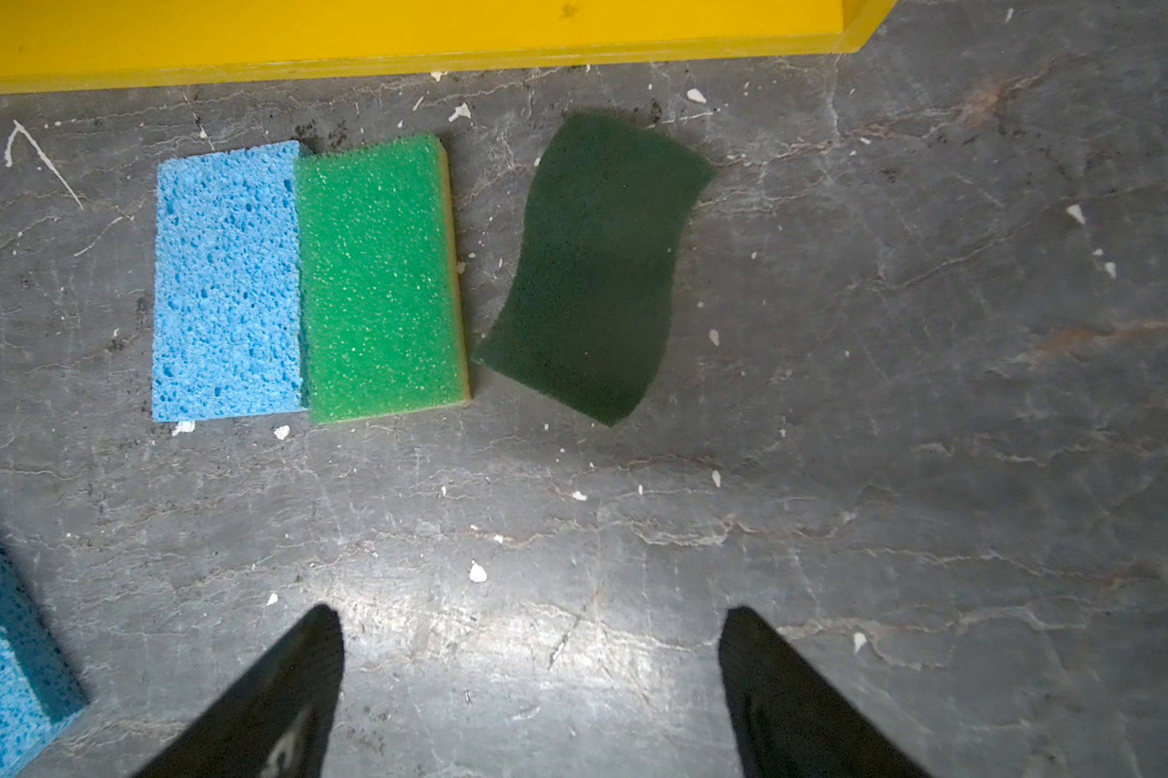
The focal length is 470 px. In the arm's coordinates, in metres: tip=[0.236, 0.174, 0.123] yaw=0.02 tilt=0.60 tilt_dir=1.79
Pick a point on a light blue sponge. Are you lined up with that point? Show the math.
Light blue sponge: pixel (228, 279)
Spot straight below the gripper: (563, 514)
Gap right in the image ≈ -0.154 m
Gap up in the image ≈ 0.101 m
Image right, in the arm's axes = (cos(yaw), sin(yaw)) = (cos(0.02), sin(0.02)) = (1.000, 0.020)
Image up, in the arm's axes = (-sin(yaw), cos(yaw)) = (-0.020, 1.000)
Move = gap right · image right + gap up · image up = -0.154 · (1.000, 0.020) + 0.101 · (-0.020, 1.000) = (-0.156, 0.098) m
New position = tip + move = (0.236, 0.174) + (-0.156, 0.098) = (0.080, 0.272) m
Distance to move = √((-0.156)² + 0.098²) = 0.184 m
Lined up (within 0.02 m)? 0.184 ≥ 0.02, so no
